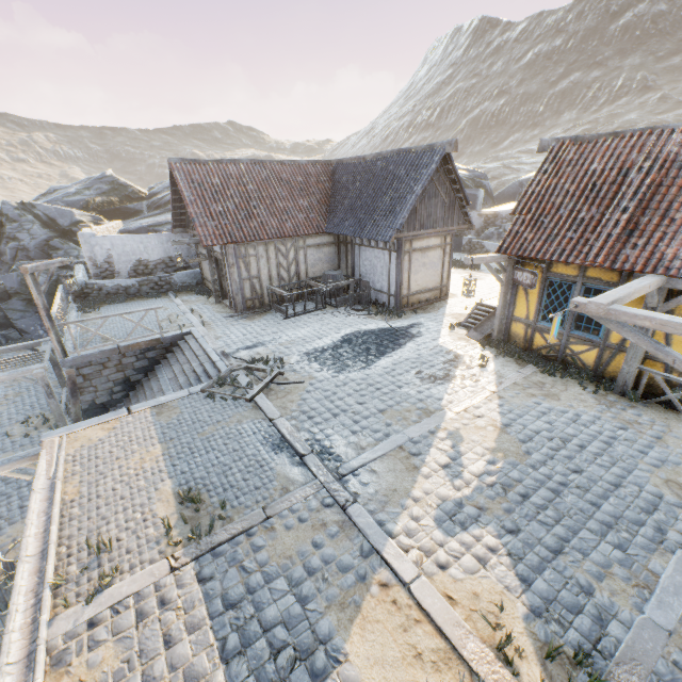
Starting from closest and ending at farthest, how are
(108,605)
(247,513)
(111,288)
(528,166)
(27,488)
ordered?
(108,605) < (247,513) < (27,488) < (111,288) < (528,166)

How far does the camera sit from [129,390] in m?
12.5

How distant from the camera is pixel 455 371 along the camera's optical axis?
950 centimetres

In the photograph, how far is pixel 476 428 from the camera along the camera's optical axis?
7.25 meters

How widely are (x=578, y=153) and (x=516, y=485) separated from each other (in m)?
9.04

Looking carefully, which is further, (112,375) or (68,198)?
(68,198)

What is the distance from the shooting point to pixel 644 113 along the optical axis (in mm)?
59219

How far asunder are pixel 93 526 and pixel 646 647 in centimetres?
755

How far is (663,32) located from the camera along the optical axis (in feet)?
225

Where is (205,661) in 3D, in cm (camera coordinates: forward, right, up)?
(382, -152, -358)

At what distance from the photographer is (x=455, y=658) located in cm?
377

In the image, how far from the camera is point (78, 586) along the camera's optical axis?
4621mm

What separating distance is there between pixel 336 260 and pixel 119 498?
12835 millimetres

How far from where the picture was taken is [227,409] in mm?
8250

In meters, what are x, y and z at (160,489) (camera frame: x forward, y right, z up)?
(6.09, -3.23, -2.65)

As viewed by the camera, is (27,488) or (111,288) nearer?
(27,488)

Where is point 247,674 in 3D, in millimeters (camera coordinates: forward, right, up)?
(3703, -1013, -3616)

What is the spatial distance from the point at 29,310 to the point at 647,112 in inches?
3546

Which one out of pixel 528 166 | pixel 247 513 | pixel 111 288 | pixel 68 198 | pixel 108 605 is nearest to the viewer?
pixel 108 605

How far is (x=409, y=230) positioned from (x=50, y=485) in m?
12.4

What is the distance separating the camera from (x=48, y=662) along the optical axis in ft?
12.6

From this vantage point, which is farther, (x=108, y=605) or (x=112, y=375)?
(x=112, y=375)

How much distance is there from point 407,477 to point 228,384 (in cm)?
523
